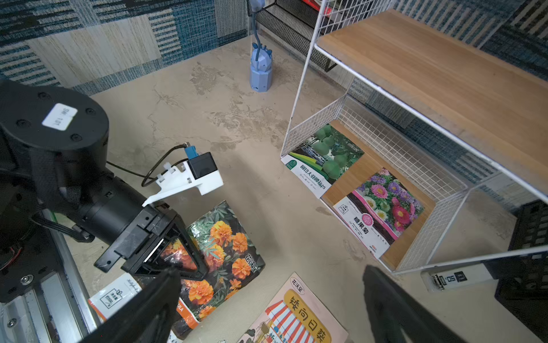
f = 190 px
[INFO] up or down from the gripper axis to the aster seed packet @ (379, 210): down
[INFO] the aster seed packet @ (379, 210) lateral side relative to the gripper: right
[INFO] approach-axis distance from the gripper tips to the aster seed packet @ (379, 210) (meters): 0.27
